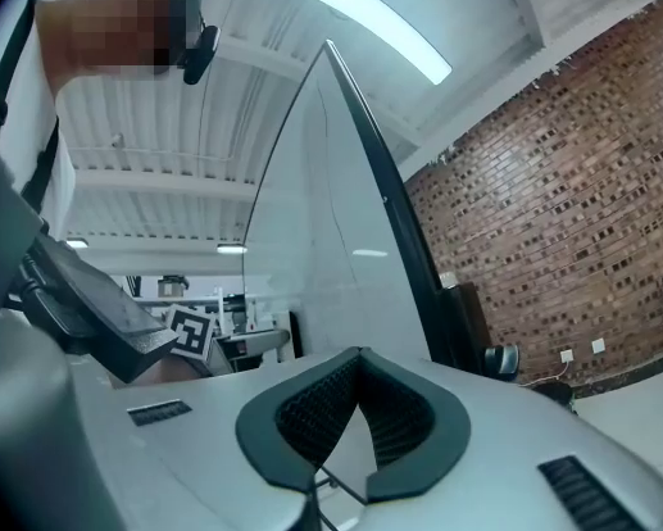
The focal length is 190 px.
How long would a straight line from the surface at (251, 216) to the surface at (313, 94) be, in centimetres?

approx. 76.7 cm

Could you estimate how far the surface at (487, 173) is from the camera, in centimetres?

approx. 131.9 cm

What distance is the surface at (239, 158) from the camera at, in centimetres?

approx. 194.7 cm

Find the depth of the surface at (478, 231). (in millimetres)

approx. 1495 mm

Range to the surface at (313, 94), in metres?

approx. 0.336 m

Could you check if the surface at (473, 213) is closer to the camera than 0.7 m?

no

